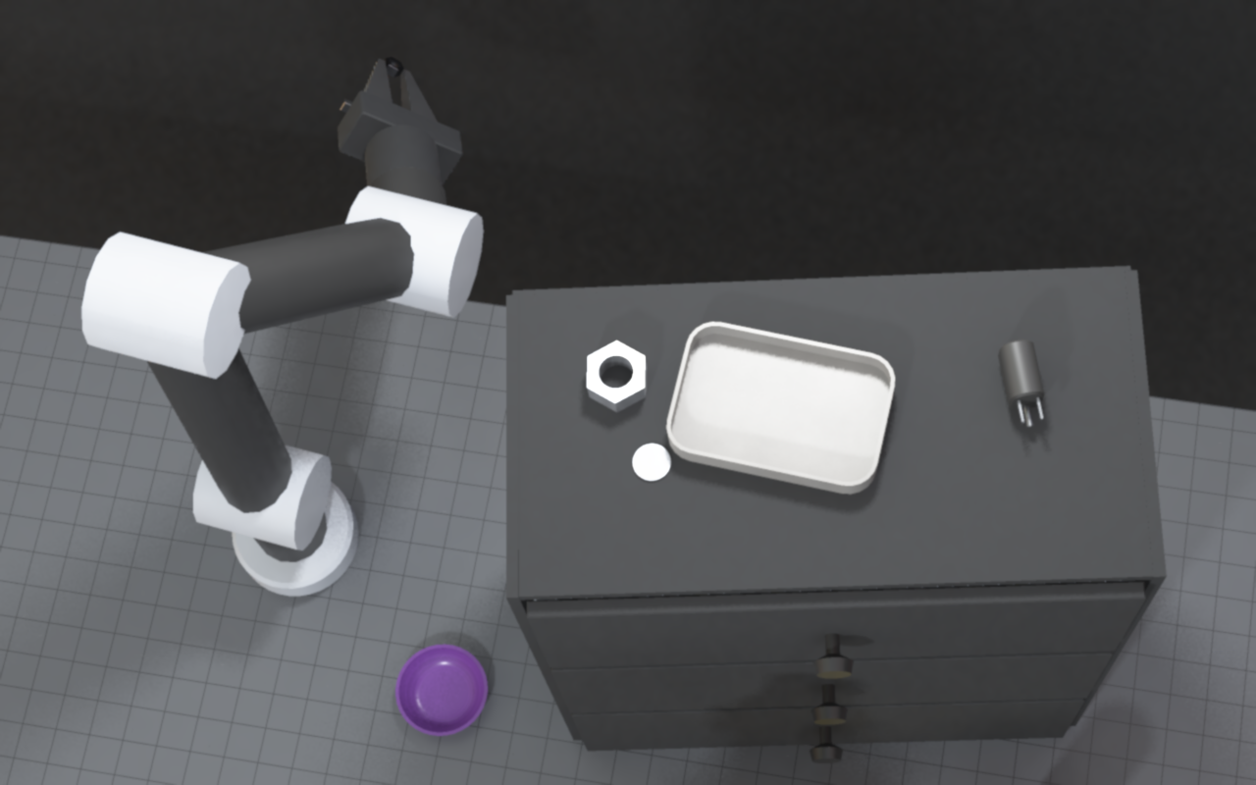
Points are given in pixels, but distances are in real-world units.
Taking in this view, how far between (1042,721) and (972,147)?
0.591 m

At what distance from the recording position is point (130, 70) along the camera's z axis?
238.0 centimetres

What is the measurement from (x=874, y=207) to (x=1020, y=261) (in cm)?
18.2

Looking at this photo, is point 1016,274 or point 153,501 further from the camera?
point 153,501

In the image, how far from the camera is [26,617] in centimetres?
208.0

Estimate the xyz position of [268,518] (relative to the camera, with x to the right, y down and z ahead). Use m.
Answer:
(-0.297, 0.104, 1.904)

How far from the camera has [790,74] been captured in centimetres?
213.1

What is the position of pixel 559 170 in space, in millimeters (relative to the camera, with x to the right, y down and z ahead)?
(-72, -234, 2431)

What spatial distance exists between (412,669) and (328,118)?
66.3 cm

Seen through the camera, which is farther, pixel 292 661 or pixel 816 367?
pixel 292 661

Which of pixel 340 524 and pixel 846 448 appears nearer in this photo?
pixel 846 448

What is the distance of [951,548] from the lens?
1522 mm

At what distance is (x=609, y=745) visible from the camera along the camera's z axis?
6.470ft

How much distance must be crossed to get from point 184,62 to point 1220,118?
1.020 metres

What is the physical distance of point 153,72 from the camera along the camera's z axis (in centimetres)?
237.4

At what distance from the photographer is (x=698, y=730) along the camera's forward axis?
1.916 m

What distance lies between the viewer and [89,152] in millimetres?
2614
